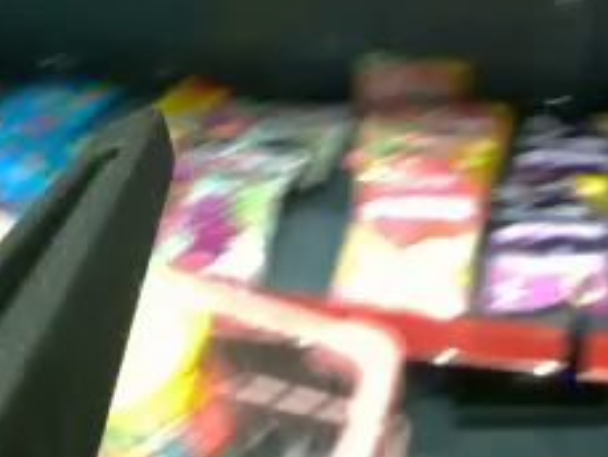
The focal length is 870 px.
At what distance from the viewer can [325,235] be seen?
806 millimetres

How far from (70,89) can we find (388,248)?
43.8 cm

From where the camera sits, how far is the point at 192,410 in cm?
39.1

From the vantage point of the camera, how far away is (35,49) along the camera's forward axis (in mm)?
1020

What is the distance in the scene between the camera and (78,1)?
954 mm

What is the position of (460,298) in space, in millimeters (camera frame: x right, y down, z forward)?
(136, 61, 724)

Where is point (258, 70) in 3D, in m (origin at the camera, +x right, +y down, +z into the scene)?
(-0.044, -0.173, 0.963)

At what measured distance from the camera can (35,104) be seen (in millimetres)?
977

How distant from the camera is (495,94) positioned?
0.902 metres

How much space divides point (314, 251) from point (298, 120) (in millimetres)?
183

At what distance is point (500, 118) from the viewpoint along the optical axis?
0.859 m

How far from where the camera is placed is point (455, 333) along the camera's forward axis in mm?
727

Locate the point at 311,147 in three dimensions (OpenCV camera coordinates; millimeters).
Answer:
(13, -81, 880)

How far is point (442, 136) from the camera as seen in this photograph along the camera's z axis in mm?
833

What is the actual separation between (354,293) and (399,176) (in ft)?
0.391

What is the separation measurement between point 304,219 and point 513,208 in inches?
7.77

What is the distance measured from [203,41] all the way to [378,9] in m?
0.202

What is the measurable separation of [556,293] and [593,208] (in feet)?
0.345
